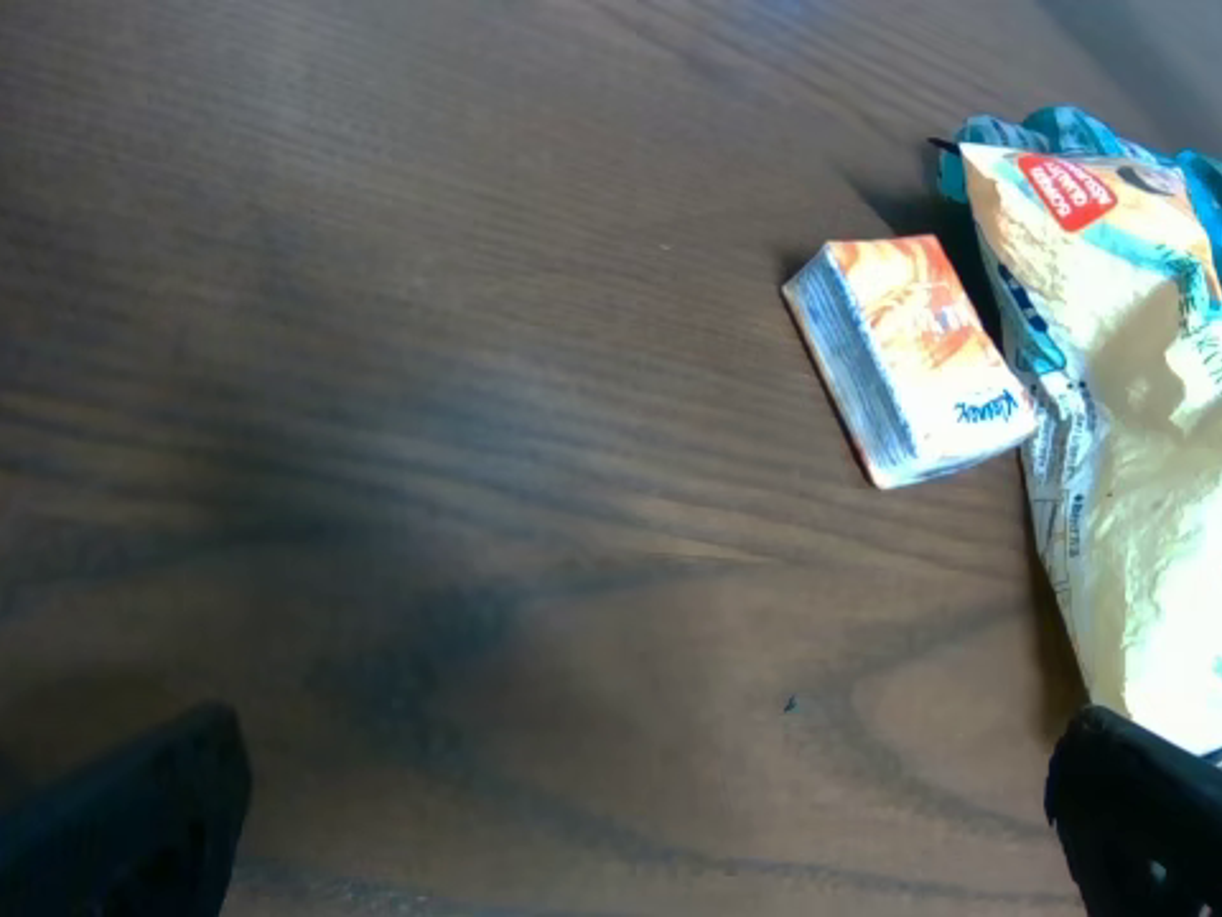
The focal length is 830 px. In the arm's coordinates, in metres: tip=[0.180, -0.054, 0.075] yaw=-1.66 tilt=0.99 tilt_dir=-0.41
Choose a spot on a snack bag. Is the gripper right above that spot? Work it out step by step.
Snack bag: at (1159, 454)
Where the gripper would land: (453, 800)
Gap right in the image ≈ 0.188 m
Gap up in the image ≈ 0.098 m
Image right, in the arm's axes = (cos(yaw), sin(yaw)) = (cos(-1.66), sin(-1.66)) = (-0.089, -0.996)
Image up, in the arm's axes = (-sin(yaw), cos(yaw)) = (0.996, -0.089)
Move = gap right × image right + gap up × image up = 0.188 × (-0.089, -0.996) + 0.098 × (0.996, -0.089) = (0.081, -0.196) m
Target = tip + move = (0.180, -0.054) + (0.081, -0.196) = (0.261, -0.250) m
Distance to move = √(0.081² + (-0.196)²) = 0.212 m
Lined up (within 0.02 m)? 0.212 ≥ 0.02, so no
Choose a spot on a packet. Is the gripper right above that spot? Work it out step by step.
Packet: at (933, 403)
Where the gripper would land: (453, 800)
Gap right in the image ≈ 0.119 m
Gap up in the image ≈ 0.107 m
Image right, in the arm's axes = (cos(yaw), sin(yaw)) = (cos(-1.66), sin(-1.66)) = (-0.089, -0.996)
Image up, in the arm's axes = (-sin(yaw), cos(yaw)) = (0.996, -0.089)
Move = gap right × image right + gap up × image up = 0.119 × (-0.089, -0.996) + 0.107 × (0.996, -0.089) = (0.096, -0.128) m
Target = tip + move = (0.180, -0.054) + (0.096, -0.128) = (0.276, -0.182) m
Distance to move = √(0.096² + (-0.128)²) = 0.160 m
Lined up (within 0.02 m)? 0.160 ≥ 0.02, so no
